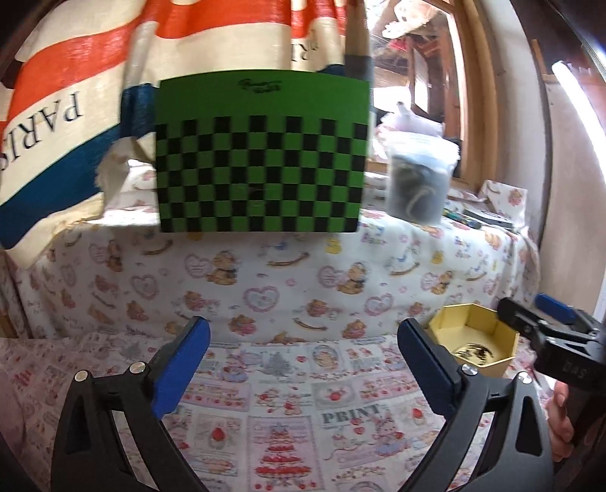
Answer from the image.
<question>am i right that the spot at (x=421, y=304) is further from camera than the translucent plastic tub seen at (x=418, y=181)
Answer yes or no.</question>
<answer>Yes.</answer>
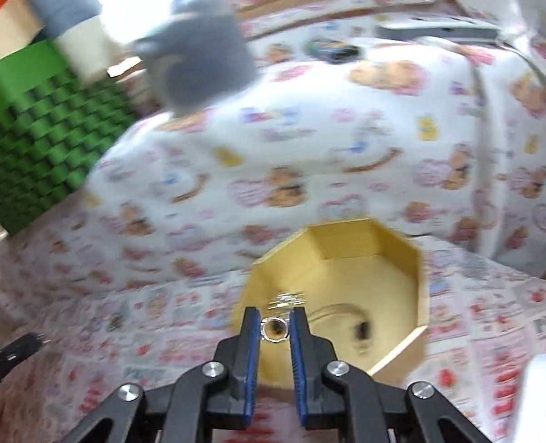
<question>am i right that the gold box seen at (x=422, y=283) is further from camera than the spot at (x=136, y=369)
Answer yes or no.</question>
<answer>No.</answer>
